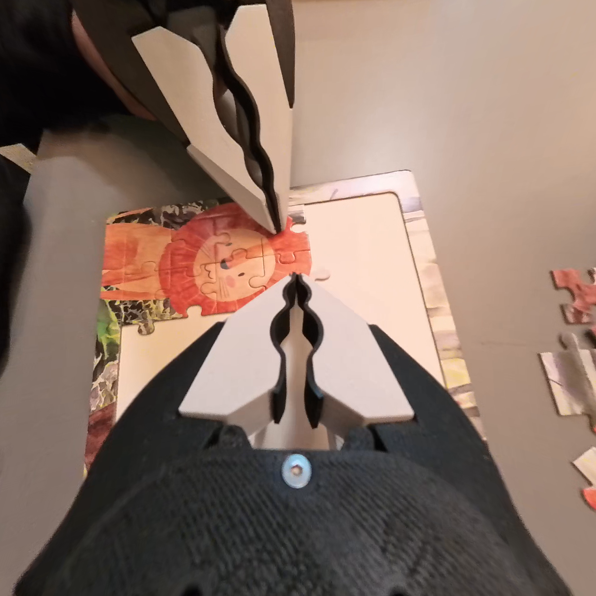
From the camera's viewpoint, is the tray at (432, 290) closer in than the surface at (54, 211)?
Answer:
Yes.
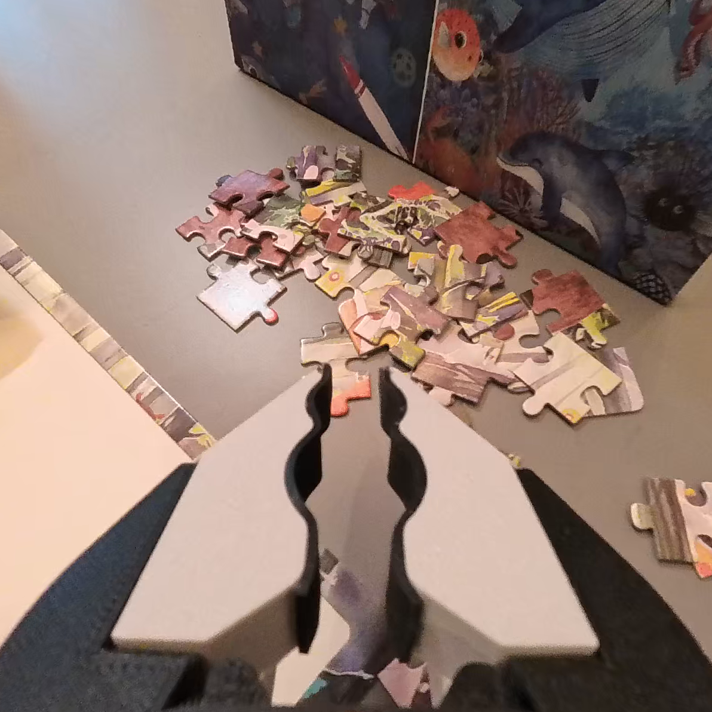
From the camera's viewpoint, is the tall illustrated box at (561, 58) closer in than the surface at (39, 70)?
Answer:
Yes.
